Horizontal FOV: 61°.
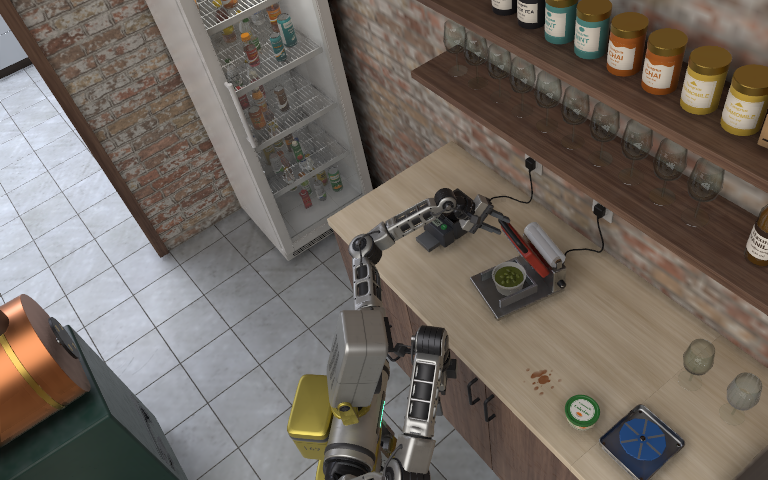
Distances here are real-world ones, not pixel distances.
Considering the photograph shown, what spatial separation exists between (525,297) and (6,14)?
2.375 meters

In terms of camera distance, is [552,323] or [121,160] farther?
[121,160]

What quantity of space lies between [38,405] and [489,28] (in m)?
1.803

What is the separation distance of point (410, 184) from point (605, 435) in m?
1.239

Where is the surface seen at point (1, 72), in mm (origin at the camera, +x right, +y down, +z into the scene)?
(-3227, -1413, 5542)

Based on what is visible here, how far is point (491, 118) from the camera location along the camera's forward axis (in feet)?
6.785

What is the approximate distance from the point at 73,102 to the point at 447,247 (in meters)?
1.927

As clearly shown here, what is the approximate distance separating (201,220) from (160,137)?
639mm

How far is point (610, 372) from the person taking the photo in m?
2.009

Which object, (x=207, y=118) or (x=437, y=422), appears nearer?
(x=437, y=422)

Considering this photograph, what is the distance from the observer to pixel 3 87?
17.940 ft

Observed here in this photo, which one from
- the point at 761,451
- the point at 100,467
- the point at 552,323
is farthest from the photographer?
the point at 100,467

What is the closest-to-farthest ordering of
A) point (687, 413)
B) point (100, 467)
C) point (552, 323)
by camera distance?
point (687, 413), point (552, 323), point (100, 467)

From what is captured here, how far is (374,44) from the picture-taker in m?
2.926

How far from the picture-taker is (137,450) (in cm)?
242.5

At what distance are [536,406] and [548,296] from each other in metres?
0.398

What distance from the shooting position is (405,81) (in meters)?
2.872

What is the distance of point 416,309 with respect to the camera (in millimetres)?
2273

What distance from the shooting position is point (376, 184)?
3.918 m

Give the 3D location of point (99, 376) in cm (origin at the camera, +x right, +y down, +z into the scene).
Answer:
(-106.5, 51.1, 246.0)

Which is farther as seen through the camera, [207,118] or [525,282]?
[207,118]

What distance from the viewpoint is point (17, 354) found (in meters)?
2.034

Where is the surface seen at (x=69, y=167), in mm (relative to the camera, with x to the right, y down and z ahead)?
(-2207, -509, 4610)
